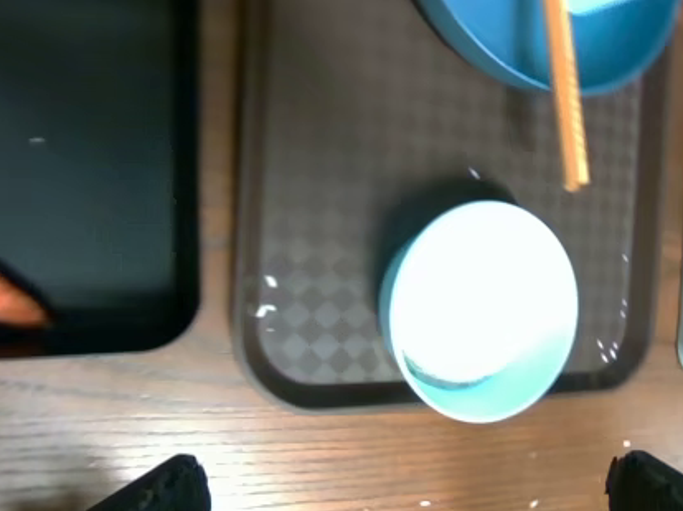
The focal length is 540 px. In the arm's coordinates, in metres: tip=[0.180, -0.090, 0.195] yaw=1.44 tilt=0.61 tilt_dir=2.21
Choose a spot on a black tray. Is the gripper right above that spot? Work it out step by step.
Black tray: at (35, 124)
Going straight down, the gripper lands at: (225, 338)
Error right in the picture ≈ -0.082 m
Error up in the picture ≈ 0.100 m
Picture right, in the arm's axes = (cos(yaw), sin(yaw)) = (cos(1.44), sin(1.44)) = (0.130, 0.991)
Picture up, in the arm's axes = (-sin(yaw), cos(yaw)) = (-0.991, 0.130)
Move = error right × picture right + error up × picture up = -0.082 × (0.130, 0.991) + 0.100 × (-0.991, 0.130) = (-0.110, -0.068) m
Target = tip + move = (0.180, -0.090) + (-0.110, -0.068) = (0.070, -0.158) m
Distance to move = √((-0.110)² + (-0.068)²) = 0.129 m
Lined up (within 0.02 m)? 0.129 ≥ 0.02, so no
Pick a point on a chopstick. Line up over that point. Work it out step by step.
Chopstick: at (571, 182)
Going straight down, the gripper lands at: (225, 338)
Error right in the picture ≈ 0.166 m
Error up in the picture ≈ 0.083 m
Picture right, in the arm's axes = (cos(yaw), sin(yaw)) = (cos(1.44), sin(1.44)) = (0.130, 0.991)
Picture up, in the arm's axes = (-sin(yaw), cos(yaw)) = (-0.991, 0.130)
Move = error right × picture right + error up × picture up = 0.166 × (0.130, 0.991) + 0.083 × (-0.991, 0.130) = (-0.061, 0.175) m
Target = tip + move = (0.180, -0.090) + (-0.061, 0.175) = (0.119, 0.085) m
Distance to move = √((-0.061)² + 0.175²) = 0.185 m
Lined up before the move (within 0.02 m)? 0.185 ≥ 0.02, so no
